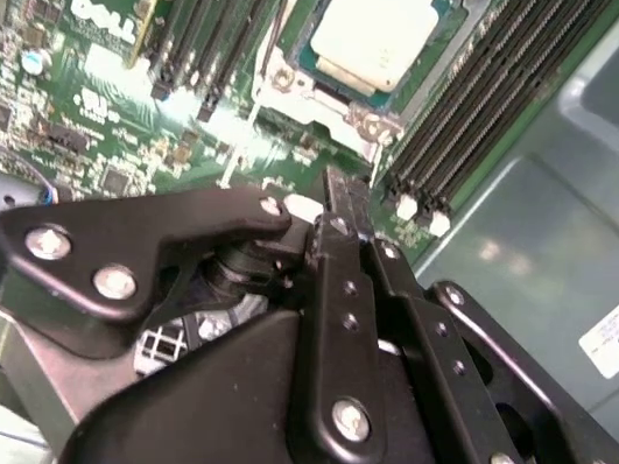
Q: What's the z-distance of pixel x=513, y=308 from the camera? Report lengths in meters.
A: 0.189 m
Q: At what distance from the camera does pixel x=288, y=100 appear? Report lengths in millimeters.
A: 200 mm
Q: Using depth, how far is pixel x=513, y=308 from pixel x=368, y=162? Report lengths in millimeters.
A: 93 mm
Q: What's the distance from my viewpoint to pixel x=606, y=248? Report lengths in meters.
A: 0.161 m
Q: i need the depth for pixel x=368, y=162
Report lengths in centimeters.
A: 22.8 cm
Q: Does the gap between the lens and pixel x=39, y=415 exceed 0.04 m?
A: yes
